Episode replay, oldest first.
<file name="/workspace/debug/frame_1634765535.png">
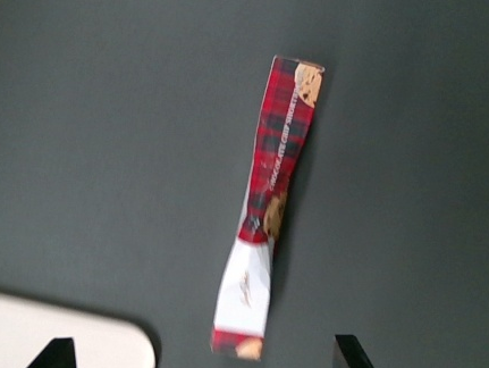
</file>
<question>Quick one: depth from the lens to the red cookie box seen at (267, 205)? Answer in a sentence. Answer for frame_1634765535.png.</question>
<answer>The picture puts the red cookie box seen at (267, 205) at a depth of 38.2 cm.</answer>
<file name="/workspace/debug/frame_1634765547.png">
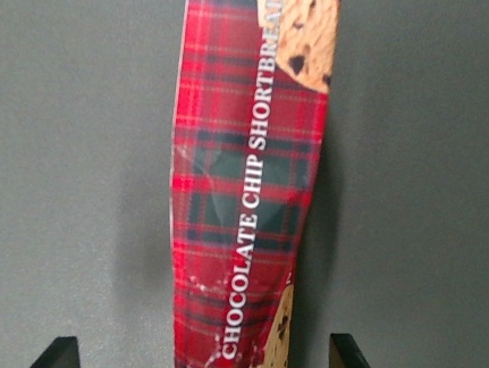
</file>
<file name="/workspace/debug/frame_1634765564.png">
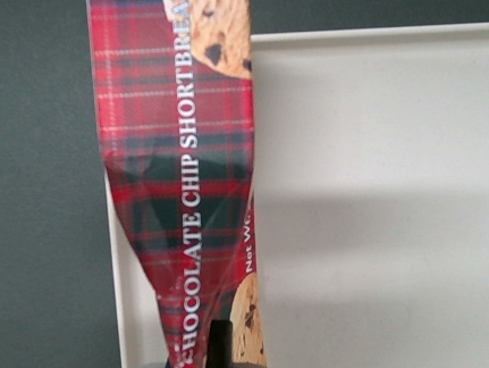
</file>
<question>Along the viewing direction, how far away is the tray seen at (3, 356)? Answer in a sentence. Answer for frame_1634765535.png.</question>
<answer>The tray seen at (3, 356) is at a depth of 43.9 cm.</answer>
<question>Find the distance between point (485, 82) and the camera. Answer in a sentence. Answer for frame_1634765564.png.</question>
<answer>The picture puts point (485, 82) at a depth of 22.6 cm.</answer>
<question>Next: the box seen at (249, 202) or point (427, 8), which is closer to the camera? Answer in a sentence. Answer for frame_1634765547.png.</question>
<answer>When the box seen at (249, 202) and point (427, 8) are compared by distance to the camera, the closer is the box seen at (249, 202).</answer>
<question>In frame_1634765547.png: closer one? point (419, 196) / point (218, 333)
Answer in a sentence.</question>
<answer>Between point (419, 196) and point (218, 333), the lens is nearest to point (218, 333).</answer>
